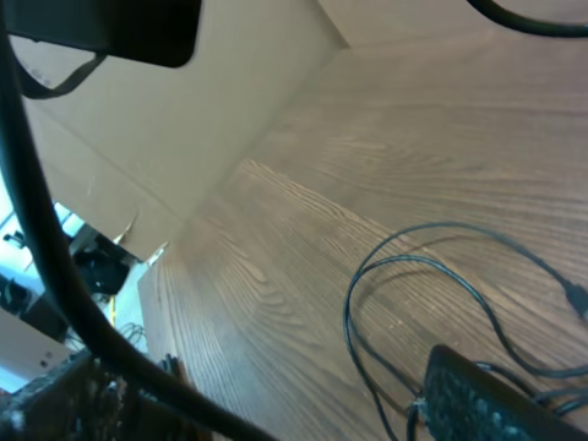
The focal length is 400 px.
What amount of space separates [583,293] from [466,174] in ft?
0.655

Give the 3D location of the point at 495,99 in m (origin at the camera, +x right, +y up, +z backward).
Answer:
(0.266, 0.160, -0.534)

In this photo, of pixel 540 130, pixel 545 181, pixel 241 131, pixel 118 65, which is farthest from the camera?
pixel 241 131

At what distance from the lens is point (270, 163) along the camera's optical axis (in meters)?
0.888

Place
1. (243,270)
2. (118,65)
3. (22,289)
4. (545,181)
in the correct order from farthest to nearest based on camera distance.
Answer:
(22,289), (118,65), (243,270), (545,181)

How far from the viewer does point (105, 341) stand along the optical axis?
0.069m

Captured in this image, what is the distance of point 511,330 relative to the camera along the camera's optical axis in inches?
13.44

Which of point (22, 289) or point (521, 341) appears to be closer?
point (521, 341)

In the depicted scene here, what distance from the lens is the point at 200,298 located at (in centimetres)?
72.2

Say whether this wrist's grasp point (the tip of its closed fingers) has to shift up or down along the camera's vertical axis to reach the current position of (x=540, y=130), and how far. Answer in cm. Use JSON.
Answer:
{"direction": "up", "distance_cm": 13.5}

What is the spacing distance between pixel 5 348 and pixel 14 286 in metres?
3.432

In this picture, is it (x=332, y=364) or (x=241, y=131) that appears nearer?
(x=332, y=364)

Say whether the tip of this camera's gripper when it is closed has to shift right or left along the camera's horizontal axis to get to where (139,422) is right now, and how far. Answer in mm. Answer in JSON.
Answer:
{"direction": "left", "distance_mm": 184}

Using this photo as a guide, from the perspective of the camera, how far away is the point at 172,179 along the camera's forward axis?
37.66 inches

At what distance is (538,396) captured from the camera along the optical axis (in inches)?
11.84

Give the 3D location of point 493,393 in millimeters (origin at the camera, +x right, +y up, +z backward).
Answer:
(35, -30, -71)

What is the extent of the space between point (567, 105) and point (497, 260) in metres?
0.205

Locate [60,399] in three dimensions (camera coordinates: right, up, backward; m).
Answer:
(-0.040, -0.031, -0.066)

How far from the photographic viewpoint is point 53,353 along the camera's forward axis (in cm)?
40.2

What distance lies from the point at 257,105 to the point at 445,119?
0.554 m

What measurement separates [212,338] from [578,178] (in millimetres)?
516

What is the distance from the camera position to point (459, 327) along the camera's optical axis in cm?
37.2

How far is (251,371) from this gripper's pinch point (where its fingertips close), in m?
0.454

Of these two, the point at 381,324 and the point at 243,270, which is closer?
the point at 381,324

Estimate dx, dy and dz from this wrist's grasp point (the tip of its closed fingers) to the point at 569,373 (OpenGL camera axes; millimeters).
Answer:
(205, -77, -203)

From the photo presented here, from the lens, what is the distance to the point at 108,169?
0.882 meters

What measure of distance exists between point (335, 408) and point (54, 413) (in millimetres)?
384
